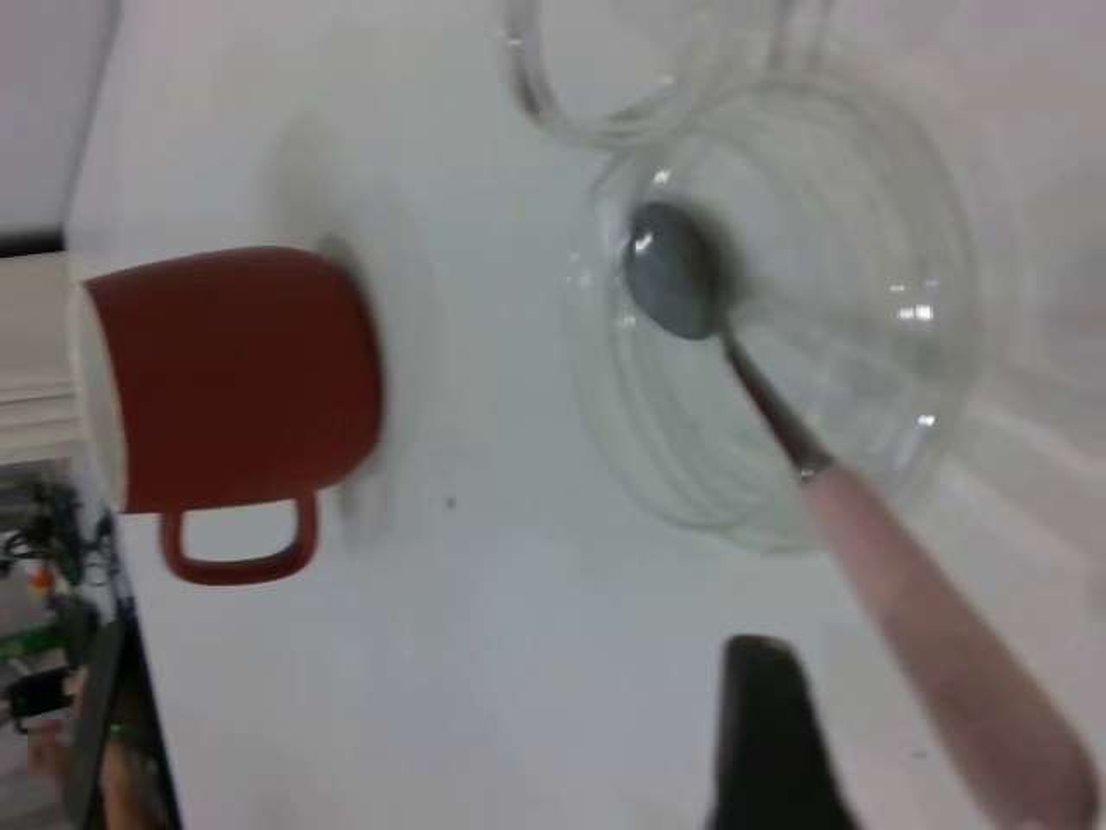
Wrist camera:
For a two-finger grasp, how wide is the red cup at (228,367)?
(A) 5.4 centimeters
(B) 11.1 centimeters

(B) 11.1 centimeters

